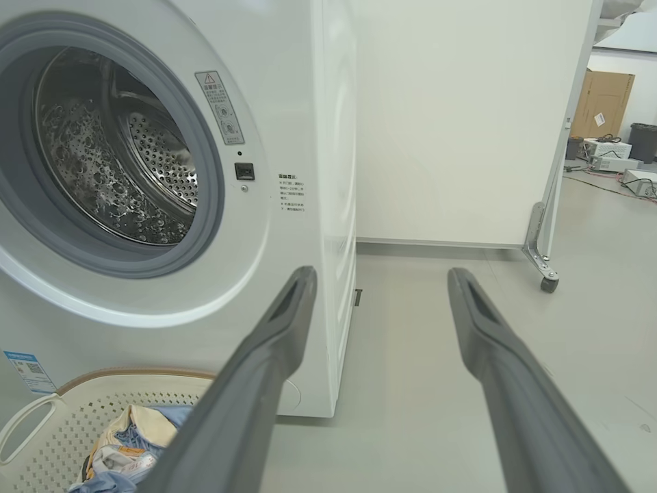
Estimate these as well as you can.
Give the depth of the point at (98, 114) relative to the camera. (Unit: centimetres) Spell it out.
seventy centimetres
Give the depth of the point at (554, 292) relative to the camera. (Unit: centimetres) Spell it out.
ninety centimetres
Give the depth of the point at (131, 136) relative to the camera. (Unit: centimetres) Spell it out.
seventy-five centimetres
Give the depth of the point at (391, 245) relative to the camera. (Unit: centimetres) Spell it out.
one hundred nineteen centimetres
